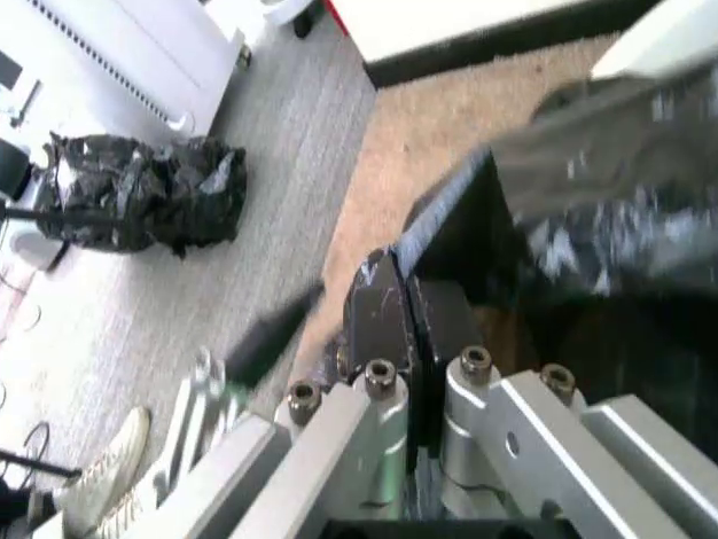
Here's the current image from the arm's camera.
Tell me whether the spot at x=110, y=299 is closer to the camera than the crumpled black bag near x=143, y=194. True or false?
False.
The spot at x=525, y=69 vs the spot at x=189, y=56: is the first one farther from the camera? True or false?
False.
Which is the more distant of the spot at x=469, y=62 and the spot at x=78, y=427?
The spot at x=78, y=427.
